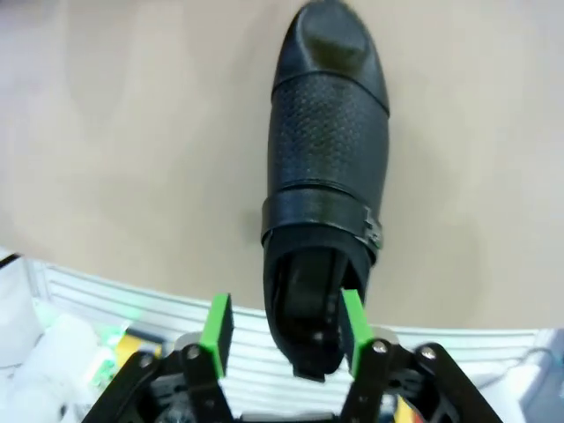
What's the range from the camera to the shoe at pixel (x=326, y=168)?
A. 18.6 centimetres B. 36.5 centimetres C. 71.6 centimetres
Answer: A.
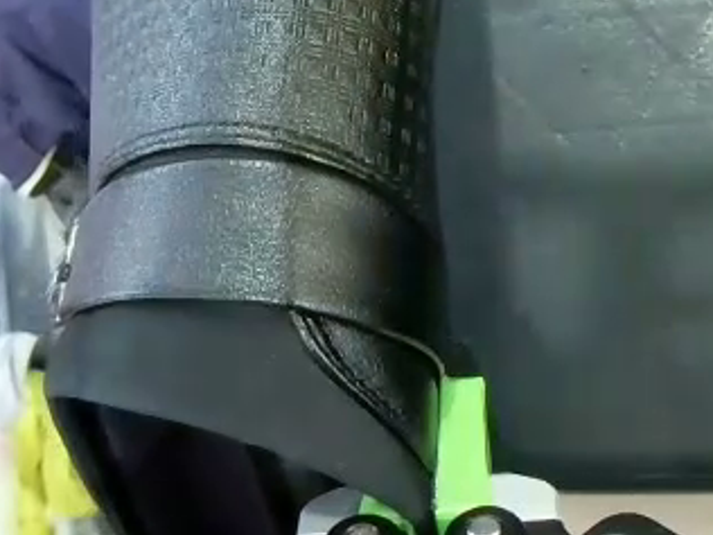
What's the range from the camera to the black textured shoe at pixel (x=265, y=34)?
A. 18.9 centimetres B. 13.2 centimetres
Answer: B.
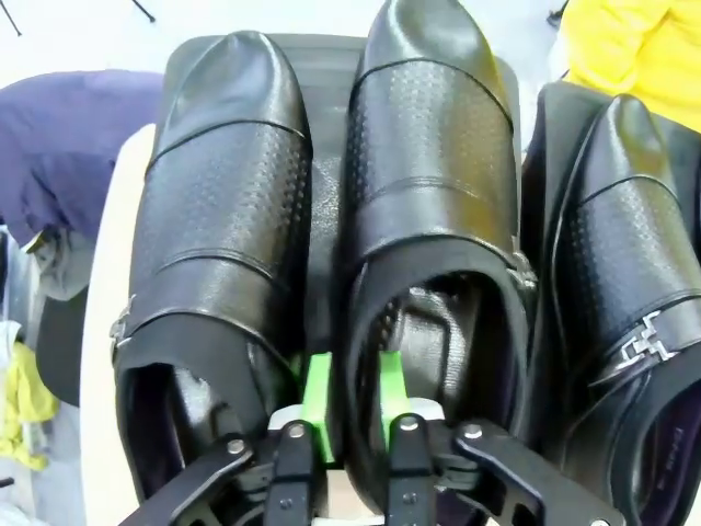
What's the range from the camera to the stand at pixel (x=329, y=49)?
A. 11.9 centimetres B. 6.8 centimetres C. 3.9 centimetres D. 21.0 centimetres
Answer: D.
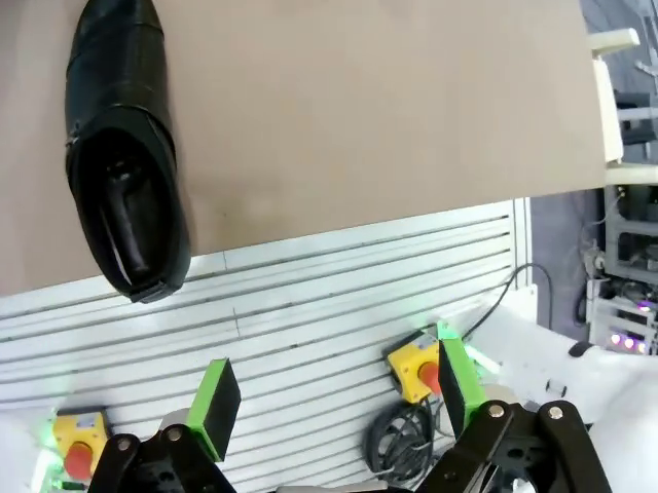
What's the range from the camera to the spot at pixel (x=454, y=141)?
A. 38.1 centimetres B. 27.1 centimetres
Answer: A.
